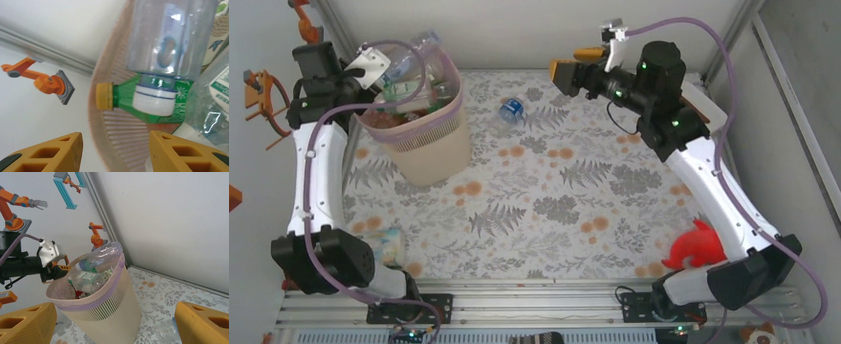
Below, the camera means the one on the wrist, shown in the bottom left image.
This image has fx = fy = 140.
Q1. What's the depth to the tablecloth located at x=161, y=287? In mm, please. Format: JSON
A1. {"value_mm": 686}

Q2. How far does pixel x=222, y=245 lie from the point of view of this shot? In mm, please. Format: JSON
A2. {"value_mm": 478}

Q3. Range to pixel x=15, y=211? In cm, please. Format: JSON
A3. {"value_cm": 58.4}

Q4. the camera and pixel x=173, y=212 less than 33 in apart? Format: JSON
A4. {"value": true}

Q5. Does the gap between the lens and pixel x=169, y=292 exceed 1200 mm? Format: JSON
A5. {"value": false}

